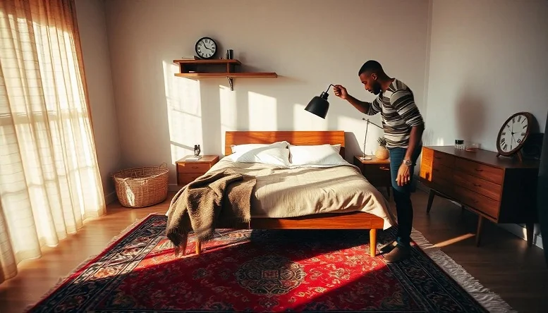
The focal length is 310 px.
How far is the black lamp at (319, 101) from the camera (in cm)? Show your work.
Endpoints: (330, 84), (316, 115)
True size ~ 27.5 cm
Size in the image = sqrt((330 - 316)**2 + (115 - 84)**2) = 34 px
Depth = focal length * true size / size in the image = 310 * 27.5 / 34 = 250.7 cm
